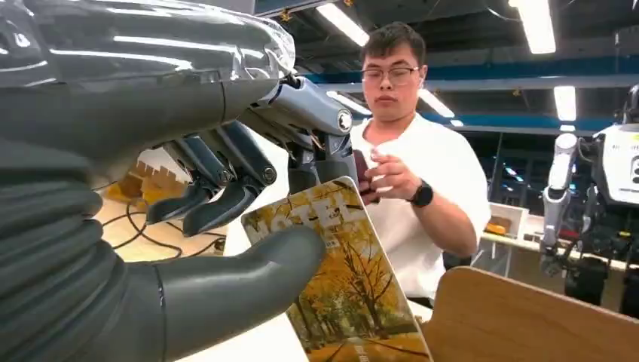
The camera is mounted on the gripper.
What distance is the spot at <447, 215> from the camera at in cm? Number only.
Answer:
62.0
